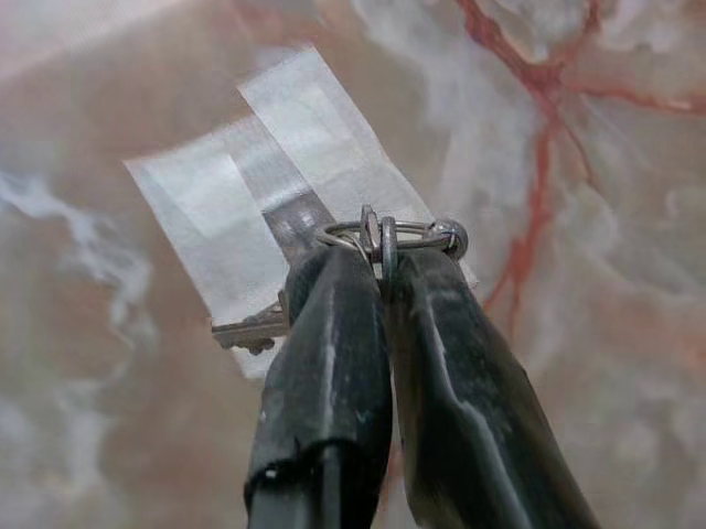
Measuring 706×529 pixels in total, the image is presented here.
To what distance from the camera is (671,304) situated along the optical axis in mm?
195

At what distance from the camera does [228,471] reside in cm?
16.0

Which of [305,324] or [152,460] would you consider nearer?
[305,324]

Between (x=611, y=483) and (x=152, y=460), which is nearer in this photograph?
(x=152, y=460)

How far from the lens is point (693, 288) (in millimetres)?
197

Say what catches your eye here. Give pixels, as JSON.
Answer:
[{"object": "key ring", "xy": [387, 235]}]

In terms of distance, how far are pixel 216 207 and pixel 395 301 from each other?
10.0 cm

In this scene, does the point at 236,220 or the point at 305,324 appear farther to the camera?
the point at 236,220

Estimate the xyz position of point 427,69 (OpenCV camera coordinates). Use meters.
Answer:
(0.030, -0.075, 0.176)

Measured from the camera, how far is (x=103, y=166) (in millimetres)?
154

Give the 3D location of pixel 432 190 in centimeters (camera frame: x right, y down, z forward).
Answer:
(3.2, -2.7, 17.6)

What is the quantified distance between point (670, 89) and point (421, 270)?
0.627 ft

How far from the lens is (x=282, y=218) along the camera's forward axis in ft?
0.540

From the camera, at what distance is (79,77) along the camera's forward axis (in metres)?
0.154

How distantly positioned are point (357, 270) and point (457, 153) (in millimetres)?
114

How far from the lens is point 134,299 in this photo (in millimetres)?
155

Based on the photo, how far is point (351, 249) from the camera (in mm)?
92

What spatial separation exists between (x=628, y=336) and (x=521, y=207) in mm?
75
